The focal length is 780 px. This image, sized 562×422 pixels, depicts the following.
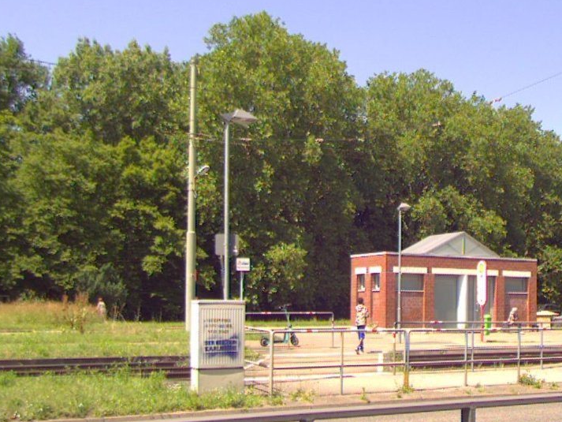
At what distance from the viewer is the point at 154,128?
61229 mm

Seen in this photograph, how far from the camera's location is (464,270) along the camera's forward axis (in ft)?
113

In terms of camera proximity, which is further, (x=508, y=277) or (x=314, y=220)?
(x=314, y=220)

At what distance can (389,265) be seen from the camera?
32538 mm

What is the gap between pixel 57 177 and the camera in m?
55.7

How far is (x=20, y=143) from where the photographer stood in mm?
53215

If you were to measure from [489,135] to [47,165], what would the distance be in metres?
37.5

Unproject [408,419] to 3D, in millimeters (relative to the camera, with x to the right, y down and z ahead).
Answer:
(1691, 2637, 9974)

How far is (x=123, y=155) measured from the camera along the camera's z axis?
2137 inches

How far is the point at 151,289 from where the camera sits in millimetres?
54421

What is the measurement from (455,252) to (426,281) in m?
2.05

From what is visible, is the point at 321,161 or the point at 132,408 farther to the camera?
the point at 321,161

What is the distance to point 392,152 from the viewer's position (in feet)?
224

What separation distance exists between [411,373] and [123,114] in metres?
50.5

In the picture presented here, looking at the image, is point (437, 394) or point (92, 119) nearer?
point (437, 394)

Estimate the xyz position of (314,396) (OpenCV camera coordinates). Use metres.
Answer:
(0.52, 2.71, 11.61)

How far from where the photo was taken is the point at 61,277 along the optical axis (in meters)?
48.4

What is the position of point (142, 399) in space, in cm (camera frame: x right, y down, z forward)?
(-189, 250, 1078)

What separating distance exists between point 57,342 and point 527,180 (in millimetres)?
58938

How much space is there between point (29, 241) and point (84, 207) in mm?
3968

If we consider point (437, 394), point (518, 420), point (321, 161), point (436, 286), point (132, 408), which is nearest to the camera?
point (518, 420)

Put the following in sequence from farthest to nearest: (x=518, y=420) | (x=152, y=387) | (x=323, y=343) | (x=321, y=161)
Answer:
1. (x=321, y=161)
2. (x=323, y=343)
3. (x=152, y=387)
4. (x=518, y=420)

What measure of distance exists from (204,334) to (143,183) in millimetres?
42933
